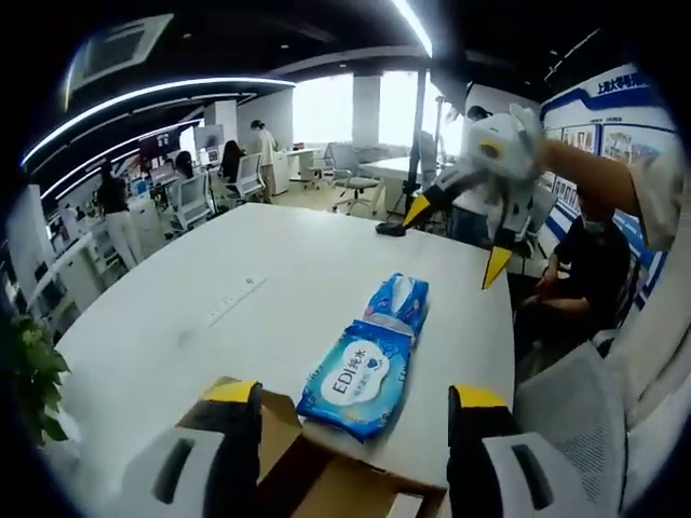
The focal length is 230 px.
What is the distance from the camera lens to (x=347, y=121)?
12.241 feet

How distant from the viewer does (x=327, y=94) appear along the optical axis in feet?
11.389

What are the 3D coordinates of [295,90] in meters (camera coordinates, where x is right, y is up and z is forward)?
(-1.355, 4.245, 3.565)

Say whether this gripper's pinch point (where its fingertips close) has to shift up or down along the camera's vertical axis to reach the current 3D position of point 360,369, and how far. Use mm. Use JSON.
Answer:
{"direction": "down", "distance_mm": 69}

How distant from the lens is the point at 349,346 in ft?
1.074

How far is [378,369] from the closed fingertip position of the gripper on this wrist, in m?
0.183

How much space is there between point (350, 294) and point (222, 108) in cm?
593.2

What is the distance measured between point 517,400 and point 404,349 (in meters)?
0.231

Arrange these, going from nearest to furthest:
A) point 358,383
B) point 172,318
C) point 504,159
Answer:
point 504,159
point 358,383
point 172,318

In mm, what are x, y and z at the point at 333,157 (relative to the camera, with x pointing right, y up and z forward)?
(-316, 1686, 2738)

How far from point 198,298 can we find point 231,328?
163 mm

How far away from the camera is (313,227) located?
0.766 metres

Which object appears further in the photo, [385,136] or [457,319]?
[385,136]

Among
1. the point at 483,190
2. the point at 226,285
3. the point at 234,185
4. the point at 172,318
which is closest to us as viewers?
the point at 483,190

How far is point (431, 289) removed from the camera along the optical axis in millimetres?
503

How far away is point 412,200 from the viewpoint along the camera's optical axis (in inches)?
35.23

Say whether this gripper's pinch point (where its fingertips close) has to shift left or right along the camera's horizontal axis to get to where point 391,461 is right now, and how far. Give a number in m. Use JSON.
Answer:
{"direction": "right", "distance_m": 0.047}

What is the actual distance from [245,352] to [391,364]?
9.81 inches

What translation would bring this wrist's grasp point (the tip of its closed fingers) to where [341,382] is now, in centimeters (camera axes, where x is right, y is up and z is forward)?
(-1.7, -8.2, 15.5)

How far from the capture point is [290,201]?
3402 mm

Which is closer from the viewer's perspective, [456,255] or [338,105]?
[456,255]

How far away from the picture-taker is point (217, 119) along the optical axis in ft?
11.425

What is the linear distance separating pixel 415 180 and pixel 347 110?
4.089m

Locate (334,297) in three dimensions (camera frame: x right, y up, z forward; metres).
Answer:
(-0.047, -0.033, 0.476)

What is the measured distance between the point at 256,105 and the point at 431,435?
6.337 metres

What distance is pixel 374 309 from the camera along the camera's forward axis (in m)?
0.386

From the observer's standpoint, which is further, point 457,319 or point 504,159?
point 457,319
